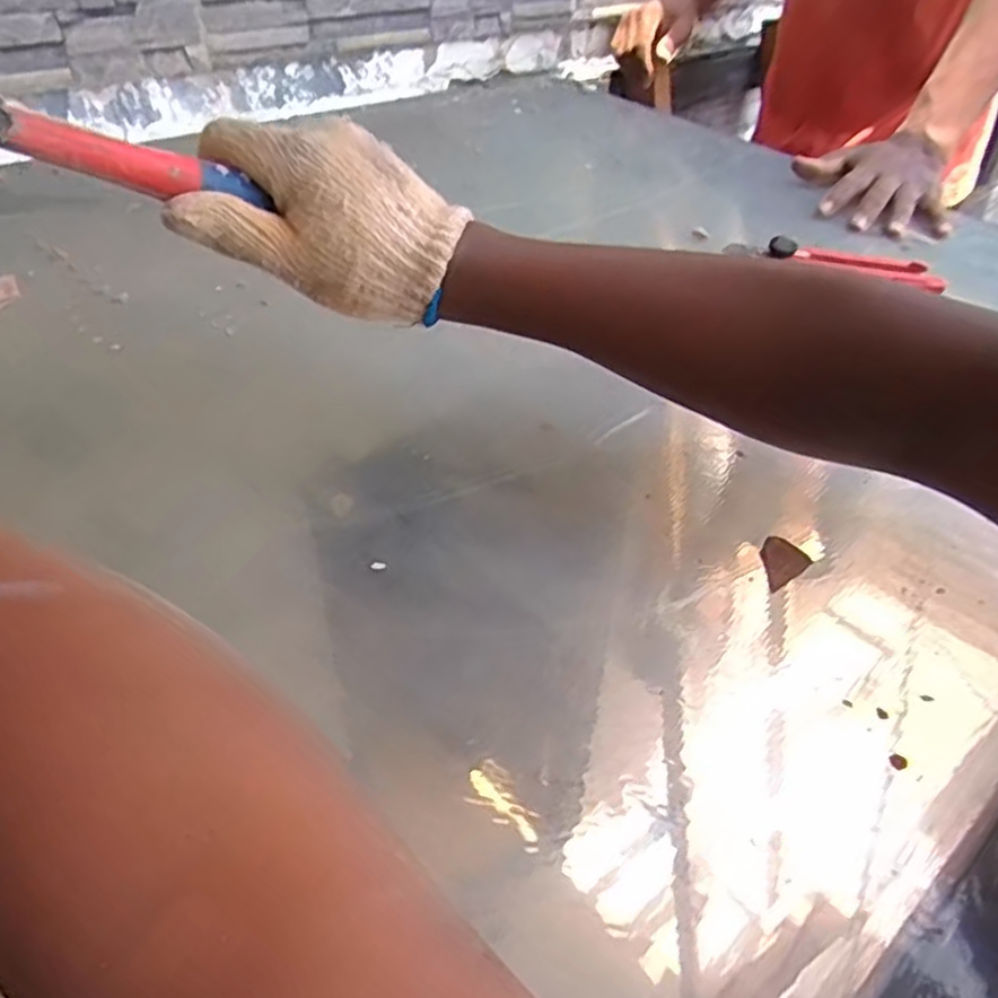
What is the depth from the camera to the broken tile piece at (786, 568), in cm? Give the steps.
Opposite edges: (768, 590), (812, 559)
True size across the line of sight: about 2.5 cm
Size in the image = sqrt((812 - 768)^2 + (590 - 559)^2) = 54 px
Focal length: about 780 px
Distance from the camera = focal length * true size / size in the image = 780 * 2.5 / 54 = 36.1 cm
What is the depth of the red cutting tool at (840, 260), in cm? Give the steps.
Opposite edges: (767, 244), (945, 282)
True size across the line of sight: about 14.7 cm
Size in the image = sqrt((945 - 767)^2 + (282 - 244)^2) = 182 px
Distance from the camera = focal length * true size / size in the image = 780 * 14.7 / 182 = 63.0 cm
